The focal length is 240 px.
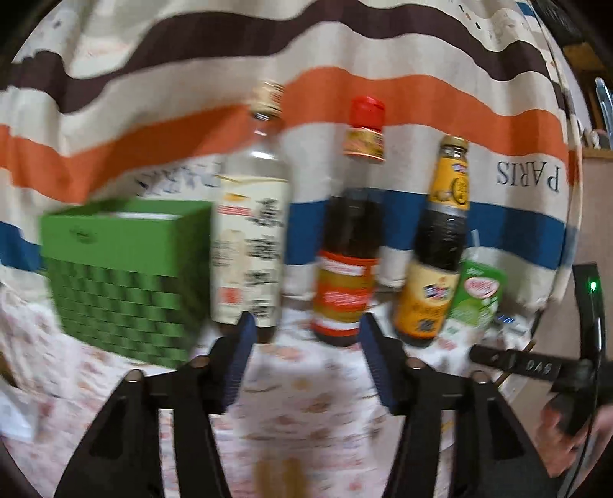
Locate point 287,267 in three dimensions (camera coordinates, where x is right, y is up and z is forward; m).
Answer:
(-0.018, -0.013, 0.246)

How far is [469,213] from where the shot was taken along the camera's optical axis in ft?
0.81

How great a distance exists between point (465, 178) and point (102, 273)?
1.129 ft

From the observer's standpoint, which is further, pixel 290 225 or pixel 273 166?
pixel 290 225

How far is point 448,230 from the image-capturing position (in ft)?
0.68

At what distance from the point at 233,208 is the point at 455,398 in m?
0.19

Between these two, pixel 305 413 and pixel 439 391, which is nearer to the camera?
pixel 439 391

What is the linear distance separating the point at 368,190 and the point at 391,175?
0.172ft

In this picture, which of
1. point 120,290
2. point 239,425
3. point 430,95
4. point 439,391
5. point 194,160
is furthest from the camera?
point 194,160

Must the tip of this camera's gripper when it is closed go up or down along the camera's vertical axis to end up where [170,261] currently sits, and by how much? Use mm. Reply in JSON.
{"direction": "up", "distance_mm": 31}

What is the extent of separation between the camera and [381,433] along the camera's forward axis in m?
0.20

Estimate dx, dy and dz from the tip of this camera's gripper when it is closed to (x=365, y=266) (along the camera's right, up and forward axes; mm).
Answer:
(56, 25, 81)

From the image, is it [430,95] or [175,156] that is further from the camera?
[175,156]

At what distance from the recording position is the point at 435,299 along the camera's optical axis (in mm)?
219

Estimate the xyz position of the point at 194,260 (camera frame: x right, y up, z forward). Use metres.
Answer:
(-0.094, -0.004, 0.185)

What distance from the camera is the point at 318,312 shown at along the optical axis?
9.23 inches

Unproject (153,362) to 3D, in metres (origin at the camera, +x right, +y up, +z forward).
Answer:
(-0.135, -0.096, 0.163)

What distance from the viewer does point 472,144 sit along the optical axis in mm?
213

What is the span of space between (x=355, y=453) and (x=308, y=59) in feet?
1.53

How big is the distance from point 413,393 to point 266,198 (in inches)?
6.60

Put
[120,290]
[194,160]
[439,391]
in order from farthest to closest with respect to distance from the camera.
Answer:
[194,160], [120,290], [439,391]

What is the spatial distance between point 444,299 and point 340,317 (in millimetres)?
116

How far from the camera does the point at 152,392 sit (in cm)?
6.0

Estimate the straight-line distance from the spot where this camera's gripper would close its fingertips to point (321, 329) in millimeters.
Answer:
113

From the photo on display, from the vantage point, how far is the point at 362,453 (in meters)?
0.22

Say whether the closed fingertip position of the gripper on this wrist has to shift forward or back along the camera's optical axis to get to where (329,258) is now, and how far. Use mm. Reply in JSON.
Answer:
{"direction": "forward", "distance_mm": 86}

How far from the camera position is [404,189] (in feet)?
0.75
